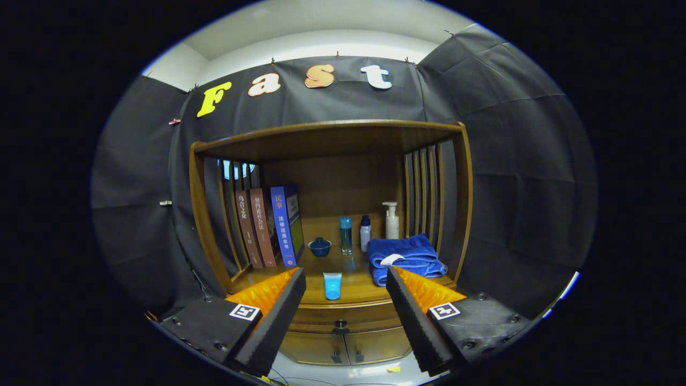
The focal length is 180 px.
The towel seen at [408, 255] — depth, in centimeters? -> Roughly 37.6 cm.
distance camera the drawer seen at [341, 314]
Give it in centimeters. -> About 29.3 cm.
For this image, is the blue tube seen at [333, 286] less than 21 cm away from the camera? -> No.
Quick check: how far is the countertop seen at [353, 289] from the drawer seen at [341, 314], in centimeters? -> Around 7.5 cm.
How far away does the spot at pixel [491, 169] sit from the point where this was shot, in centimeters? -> Around 60.8 cm.
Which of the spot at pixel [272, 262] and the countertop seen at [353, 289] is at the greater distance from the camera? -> The more distant is the spot at pixel [272, 262].
